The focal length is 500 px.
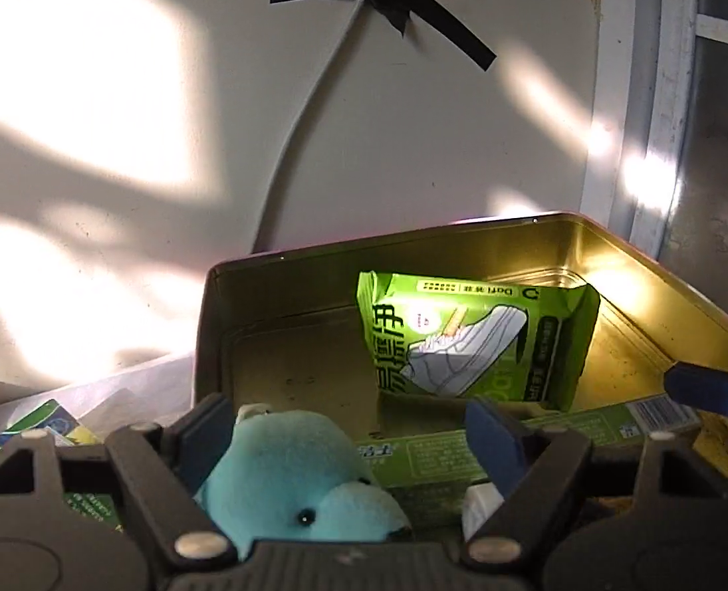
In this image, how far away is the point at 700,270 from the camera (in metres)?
0.45

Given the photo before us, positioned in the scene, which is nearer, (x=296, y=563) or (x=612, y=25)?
(x=296, y=563)

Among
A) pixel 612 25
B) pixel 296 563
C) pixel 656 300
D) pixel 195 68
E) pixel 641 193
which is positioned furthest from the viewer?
pixel 641 193

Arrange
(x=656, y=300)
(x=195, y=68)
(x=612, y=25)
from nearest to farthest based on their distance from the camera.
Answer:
(x=195, y=68)
(x=656, y=300)
(x=612, y=25)

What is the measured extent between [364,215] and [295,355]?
0.12 metres

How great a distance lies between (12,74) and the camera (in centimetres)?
22.1

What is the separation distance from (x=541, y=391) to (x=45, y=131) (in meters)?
0.34

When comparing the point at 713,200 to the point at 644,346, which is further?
the point at 713,200

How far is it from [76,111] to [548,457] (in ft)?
1.00

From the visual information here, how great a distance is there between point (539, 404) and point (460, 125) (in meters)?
0.24

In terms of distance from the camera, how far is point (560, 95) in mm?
431

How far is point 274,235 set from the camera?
0.36m

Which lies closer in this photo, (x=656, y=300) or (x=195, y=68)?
(x=195, y=68)

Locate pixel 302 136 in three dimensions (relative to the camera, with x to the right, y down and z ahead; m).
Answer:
(-0.043, -0.112, 0.337)

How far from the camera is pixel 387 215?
40.5cm

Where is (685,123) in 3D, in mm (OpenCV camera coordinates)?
(334, -175, 412)

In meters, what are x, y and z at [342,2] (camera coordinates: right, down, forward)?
(-0.013, -0.201, 0.299)

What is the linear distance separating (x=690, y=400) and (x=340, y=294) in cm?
26.4

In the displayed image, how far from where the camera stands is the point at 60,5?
0.22m

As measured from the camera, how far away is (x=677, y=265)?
0.47 m

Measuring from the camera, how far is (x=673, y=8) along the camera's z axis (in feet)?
1.18

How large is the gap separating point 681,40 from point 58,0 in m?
0.53

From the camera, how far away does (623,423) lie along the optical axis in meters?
0.22
